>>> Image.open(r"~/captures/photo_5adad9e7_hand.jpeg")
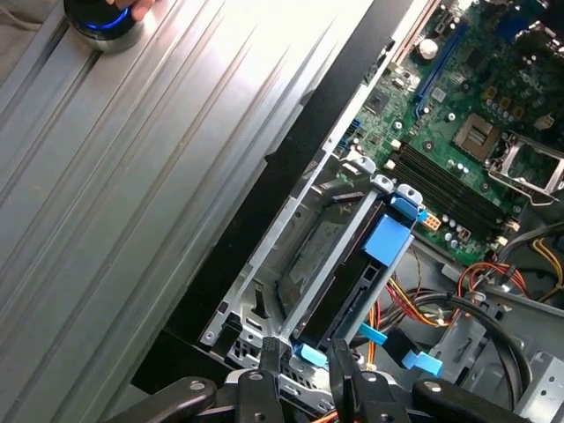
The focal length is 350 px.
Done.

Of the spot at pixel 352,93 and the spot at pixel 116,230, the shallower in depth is the spot at pixel 352,93.
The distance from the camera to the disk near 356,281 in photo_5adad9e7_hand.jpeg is 0.217 meters.
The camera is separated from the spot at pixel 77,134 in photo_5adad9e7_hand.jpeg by 0.347 meters.
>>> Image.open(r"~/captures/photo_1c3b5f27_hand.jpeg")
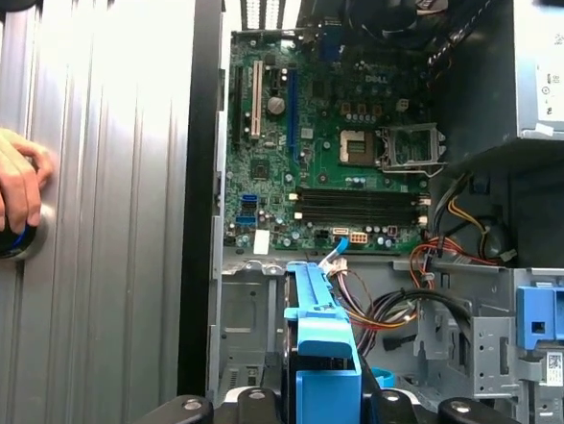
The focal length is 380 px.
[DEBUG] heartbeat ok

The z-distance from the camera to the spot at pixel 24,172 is 0.388 meters.
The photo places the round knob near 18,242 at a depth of 0.398 meters.
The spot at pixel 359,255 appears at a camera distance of 0.442 meters.
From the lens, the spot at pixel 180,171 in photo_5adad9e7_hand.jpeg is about 0.359 meters away.
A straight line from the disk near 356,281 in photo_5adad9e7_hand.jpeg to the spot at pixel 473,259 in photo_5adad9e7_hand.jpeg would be 0.218 meters long.
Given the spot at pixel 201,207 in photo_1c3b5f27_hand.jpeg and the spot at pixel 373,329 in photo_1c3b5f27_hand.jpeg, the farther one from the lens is the spot at pixel 373,329 in photo_1c3b5f27_hand.jpeg.
